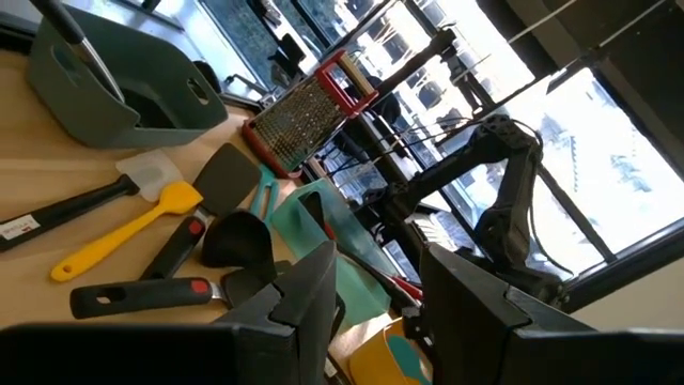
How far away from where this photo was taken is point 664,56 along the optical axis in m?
2.754

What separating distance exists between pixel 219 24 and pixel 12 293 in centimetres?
424.1

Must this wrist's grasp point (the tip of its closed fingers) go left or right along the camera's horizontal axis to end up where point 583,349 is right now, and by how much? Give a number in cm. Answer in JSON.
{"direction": "right", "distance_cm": 1.9}

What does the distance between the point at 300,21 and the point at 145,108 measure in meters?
3.678

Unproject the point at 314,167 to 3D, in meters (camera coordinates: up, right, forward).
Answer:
(0.073, -0.078, 0.883)

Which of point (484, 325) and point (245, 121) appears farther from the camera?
point (245, 121)

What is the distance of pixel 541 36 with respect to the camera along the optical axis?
3.073 meters

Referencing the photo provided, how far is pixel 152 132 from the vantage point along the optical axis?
0.401 metres

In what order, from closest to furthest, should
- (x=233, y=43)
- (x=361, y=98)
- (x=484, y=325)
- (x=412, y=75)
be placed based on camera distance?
1. (x=484, y=325)
2. (x=361, y=98)
3. (x=412, y=75)
4. (x=233, y=43)

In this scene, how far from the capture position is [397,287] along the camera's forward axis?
62.1 centimetres

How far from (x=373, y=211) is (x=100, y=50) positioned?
1.846 feet

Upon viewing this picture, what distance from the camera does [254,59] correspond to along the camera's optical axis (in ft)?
12.183

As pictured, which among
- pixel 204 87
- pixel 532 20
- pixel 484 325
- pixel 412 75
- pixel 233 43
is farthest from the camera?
pixel 233 43

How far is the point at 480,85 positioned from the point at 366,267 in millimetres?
3191

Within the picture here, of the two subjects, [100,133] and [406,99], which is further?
[406,99]

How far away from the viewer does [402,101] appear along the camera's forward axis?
11.442 feet

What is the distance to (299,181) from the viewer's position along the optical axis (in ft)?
2.590

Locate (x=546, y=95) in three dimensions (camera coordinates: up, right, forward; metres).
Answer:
(0.917, 1.840, 3.136)

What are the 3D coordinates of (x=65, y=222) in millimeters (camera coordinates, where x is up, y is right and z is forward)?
(-24, -248, 303)

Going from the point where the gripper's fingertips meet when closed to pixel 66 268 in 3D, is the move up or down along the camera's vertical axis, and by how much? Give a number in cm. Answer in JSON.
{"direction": "down", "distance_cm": 4.1}

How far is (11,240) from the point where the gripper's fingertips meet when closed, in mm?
301

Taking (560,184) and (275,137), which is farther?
(560,184)

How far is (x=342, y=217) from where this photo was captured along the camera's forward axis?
2.490ft

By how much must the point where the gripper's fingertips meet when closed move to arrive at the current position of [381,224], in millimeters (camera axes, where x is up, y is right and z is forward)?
(-45, 72, 684)

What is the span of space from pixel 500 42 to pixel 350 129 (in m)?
2.742

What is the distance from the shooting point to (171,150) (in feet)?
1.596

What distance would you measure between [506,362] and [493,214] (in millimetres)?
511
